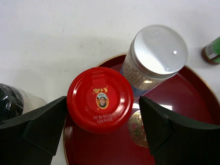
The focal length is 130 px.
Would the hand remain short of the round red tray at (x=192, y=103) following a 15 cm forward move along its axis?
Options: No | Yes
No
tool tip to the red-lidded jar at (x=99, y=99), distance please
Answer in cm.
1.9 cm.
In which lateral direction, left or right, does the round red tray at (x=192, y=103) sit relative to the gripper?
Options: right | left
right
